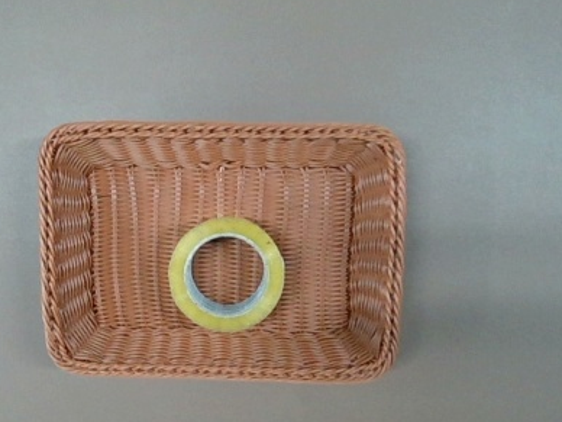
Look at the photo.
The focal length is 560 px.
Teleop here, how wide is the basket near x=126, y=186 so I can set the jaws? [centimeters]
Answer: It measures about 24.5 cm.
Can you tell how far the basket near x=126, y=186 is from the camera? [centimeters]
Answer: Estimated at 59.1 cm.
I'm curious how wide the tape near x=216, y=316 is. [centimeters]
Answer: It measures about 11.3 cm.
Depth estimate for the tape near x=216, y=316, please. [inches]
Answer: Its depth is about 22.0 in.
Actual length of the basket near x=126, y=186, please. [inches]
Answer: Looks like 13.5 in.
